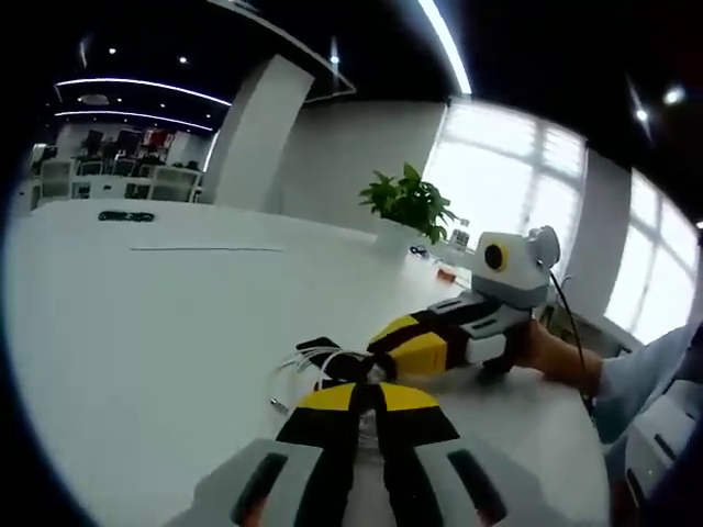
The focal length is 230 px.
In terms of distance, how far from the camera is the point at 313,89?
8.135 ft

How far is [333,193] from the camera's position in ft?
8.442

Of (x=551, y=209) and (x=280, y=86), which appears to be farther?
(x=280, y=86)

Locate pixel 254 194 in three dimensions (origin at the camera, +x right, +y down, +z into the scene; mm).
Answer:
(-1230, -932, 2311)

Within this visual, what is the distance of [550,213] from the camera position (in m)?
1.521

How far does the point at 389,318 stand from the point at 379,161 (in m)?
2.387

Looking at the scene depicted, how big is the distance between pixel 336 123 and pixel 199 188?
6.317ft

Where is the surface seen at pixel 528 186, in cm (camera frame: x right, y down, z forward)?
(153.6, -83.9, 161.2)

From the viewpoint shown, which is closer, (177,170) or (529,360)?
(529,360)

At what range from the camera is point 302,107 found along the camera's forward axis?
290.5cm

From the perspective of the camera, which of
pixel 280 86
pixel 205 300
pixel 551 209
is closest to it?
pixel 205 300

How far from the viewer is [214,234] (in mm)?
391

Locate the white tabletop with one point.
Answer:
(143,329)

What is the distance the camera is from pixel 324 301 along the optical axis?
0.275 metres

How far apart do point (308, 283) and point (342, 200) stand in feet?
7.801

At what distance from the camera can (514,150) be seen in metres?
1.633

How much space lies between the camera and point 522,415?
0.480 feet

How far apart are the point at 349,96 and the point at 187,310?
3379 mm
